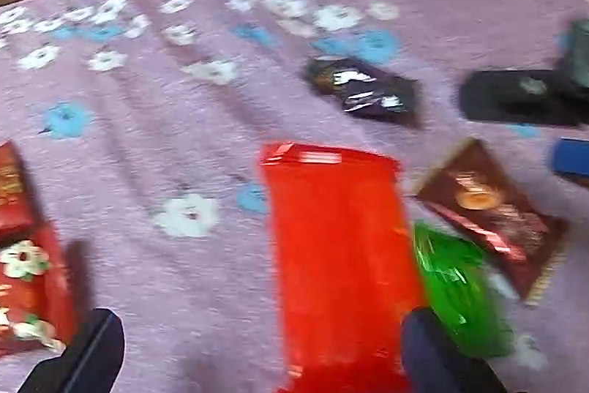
Which is narrower when measured in real life, the dark purple packet located at (x=364, y=75) or the long red packet located at (x=335, y=271)? -> the dark purple packet
In relation to the brown packet located at (x=496, y=212), is the long red packet located at (x=335, y=271) right or left in the image? -> left
i want the long red packet located at (x=335, y=271) where the green packet located at (x=459, y=293) is. how far left/right, up/down and forward/back in camera terms? -> right by 4.6 cm, down by 0.8 cm and back by 1.0 cm
Moving the dark purple packet located at (x=364, y=75) toward the green packet located at (x=459, y=293): is that a move to the left or to the right in this view? -> right
